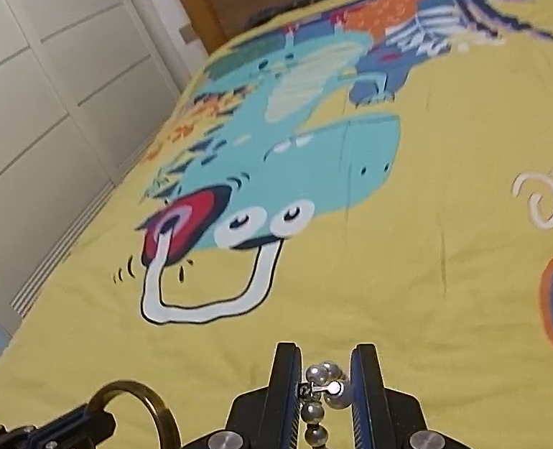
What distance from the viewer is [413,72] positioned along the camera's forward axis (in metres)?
0.829

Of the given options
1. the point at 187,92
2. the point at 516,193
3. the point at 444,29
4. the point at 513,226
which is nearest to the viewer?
the point at 513,226

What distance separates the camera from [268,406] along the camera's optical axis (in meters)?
0.091

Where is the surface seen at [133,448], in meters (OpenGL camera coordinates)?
(-0.157, -0.233, -0.410)

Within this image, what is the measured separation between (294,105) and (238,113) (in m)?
0.177

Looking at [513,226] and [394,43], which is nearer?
[513,226]

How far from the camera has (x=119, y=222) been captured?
3.070 ft

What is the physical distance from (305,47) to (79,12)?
98.7cm

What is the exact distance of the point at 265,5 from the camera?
1.655 meters

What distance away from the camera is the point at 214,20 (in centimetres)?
176.5

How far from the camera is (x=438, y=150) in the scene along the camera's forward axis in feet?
1.864

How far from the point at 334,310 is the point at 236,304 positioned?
5.21 inches

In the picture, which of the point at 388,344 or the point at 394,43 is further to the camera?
the point at 394,43

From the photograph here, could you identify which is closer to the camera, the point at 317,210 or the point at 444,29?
the point at 317,210

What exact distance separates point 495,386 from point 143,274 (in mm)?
552

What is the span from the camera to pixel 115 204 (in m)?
1.051

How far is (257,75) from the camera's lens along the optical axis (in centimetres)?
132.4

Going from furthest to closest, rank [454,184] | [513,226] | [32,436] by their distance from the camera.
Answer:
[454,184], [513,226], [32,436]

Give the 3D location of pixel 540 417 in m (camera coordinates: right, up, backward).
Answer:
(0.180, -0.134, -0.246)

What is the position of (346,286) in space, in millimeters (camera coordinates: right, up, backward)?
(70, -62, -441)

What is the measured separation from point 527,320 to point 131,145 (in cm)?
166.5

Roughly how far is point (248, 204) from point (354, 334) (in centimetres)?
33.4

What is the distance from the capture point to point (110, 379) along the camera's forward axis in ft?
1.704
